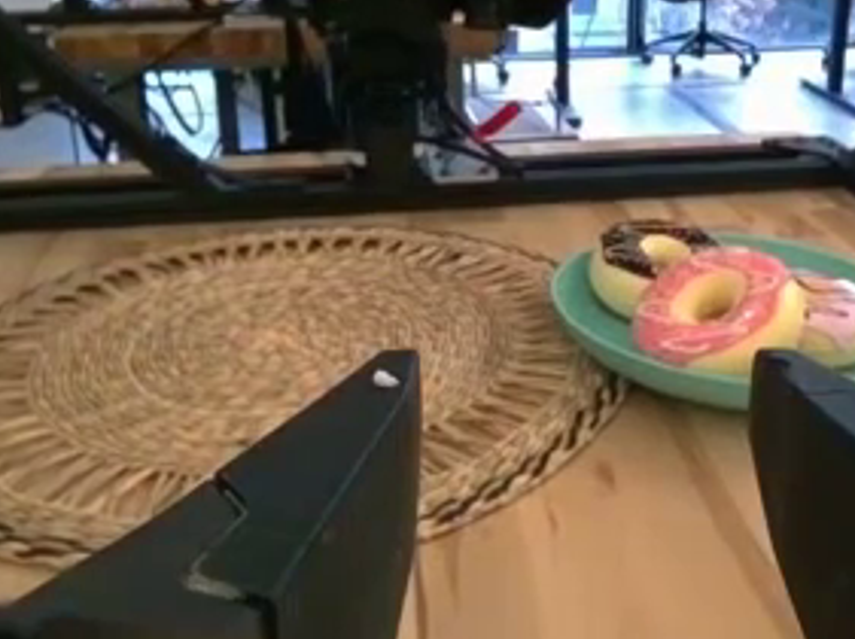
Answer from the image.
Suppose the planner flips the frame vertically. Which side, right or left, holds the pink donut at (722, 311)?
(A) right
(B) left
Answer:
(A)
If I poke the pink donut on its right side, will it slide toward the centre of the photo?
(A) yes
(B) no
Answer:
(A)
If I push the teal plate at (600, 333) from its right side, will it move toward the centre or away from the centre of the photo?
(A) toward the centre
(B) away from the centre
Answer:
(A)
